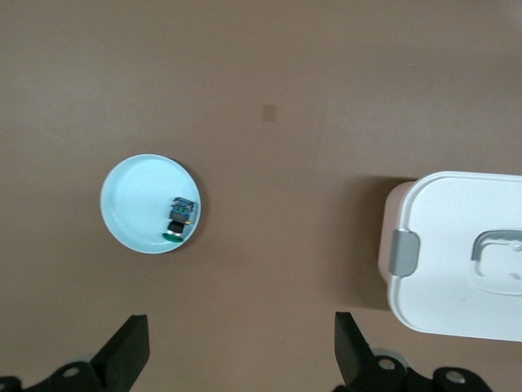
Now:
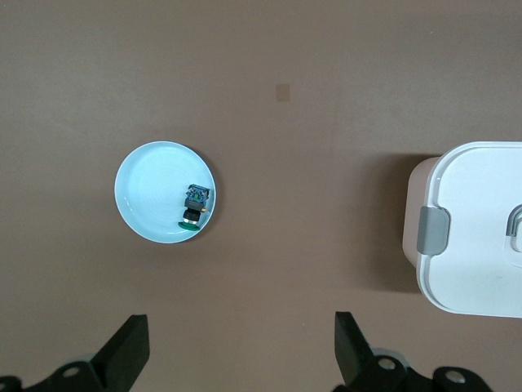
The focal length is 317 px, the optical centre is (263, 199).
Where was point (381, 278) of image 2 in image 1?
[357, 295]
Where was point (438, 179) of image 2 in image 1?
[409, 204]
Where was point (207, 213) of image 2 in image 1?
[191, 226]
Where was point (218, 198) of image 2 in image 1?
[202, 211]
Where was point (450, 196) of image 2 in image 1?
[420, 221]
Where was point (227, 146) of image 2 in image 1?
[214, 162]
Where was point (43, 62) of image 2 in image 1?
[36, 71]
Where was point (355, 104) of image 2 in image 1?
[337, 128]
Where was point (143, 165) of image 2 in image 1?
[130, 176]
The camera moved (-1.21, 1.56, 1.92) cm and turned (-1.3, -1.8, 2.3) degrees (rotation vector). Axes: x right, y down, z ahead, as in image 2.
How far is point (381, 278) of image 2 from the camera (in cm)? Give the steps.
In image 1: (357, 295)
Lens distortion: small
Corrected for the turn = (357, 295) rotated by (1.3, 1.8, -2.3) degrees = (371, 284)
Disparity in x = 371 − 381 = -10 px
Pixels from centre = 371 − 263 = 108 px
Depth = (focal length × move right − pixels from centre × move ahead) ÷ disparity = (317 × (-1.21) − 108 × 1.92) ÷ (-10) = (-383.57 − 207.36) ÷ (-10) = -590.93 ÷ (-10) = 59.1 cm
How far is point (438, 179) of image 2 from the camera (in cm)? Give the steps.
In image 1: (409, 204)
Lens distortion: small
Corrected for the turn = (409, 204) rotated by (1.3, 1.8, -2.3) degrees = (421, 191)
Disparity in x = 421 − 438 = -17 px
Pixels from centre = 421 − 263 = 158 px
Depth = (focal length × move right − pixels from centre × move ahead) ÷ disparity = (317 × (-1.21) − 158 × 1.92) ÷ (-17) = (-383.57 − 303.36) ÷ (-17) = -686.93 ÷ (-17) = 40.4 cm
